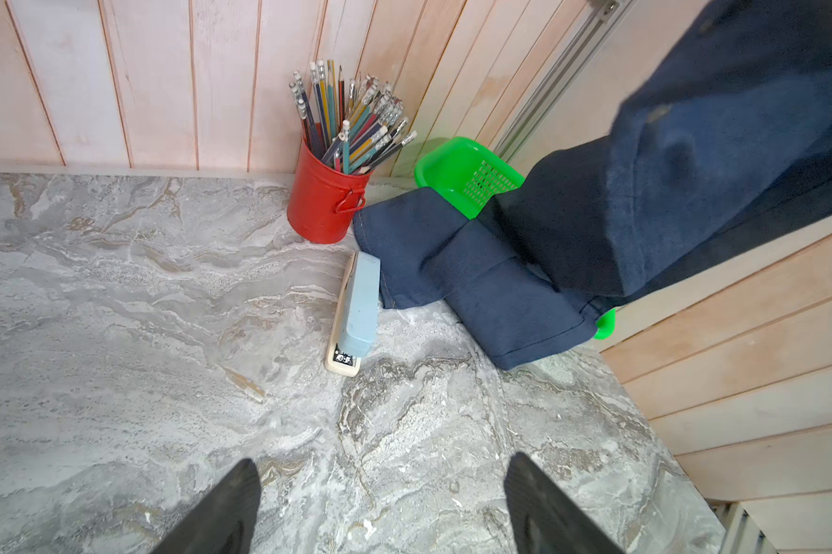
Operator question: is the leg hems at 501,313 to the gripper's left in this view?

No.

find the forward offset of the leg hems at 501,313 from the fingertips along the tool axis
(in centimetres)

Approx. 28.9cm.

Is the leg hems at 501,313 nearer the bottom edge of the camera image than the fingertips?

No.

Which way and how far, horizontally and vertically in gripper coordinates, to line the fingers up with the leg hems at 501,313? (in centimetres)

Right 15.3cm, down 12.5cm.

